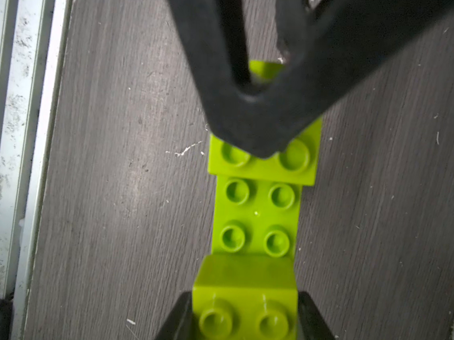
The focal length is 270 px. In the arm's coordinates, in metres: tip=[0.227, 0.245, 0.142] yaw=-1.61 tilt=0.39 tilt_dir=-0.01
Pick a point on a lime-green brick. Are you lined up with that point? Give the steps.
Lime-green brick: at (246, 324)
Going straight down, the gripper lands at: (251, 304)
Error right in the picture ≈ -0.001 m
Error up in the picture ≈ 0.004 m
Picture right, in the arm's axes = (cos(yaw), sin(yaw)) = (cos(-1.61), sin(-1.61)) = (-0.039, -0.999)
Picture up, in the arm's axes = (-sin(yaw), cos(yaw)) = (0.999, -0.039)
Move = error right × picture right + error up × picture up = -0.001 × (-0.039, -0.999) + 0.004 × (0.999, -0.039) = (0.004, 0.001) m
Goal = tip + move = (0.227, 0.245) + (0.004, 0.001) = (0.231, 0.246) m
Distance to move = √(0.004² + 0.001²) = 0.004 m
Lined up (within 0.02 m)? 0.004 < 0.02, so yes
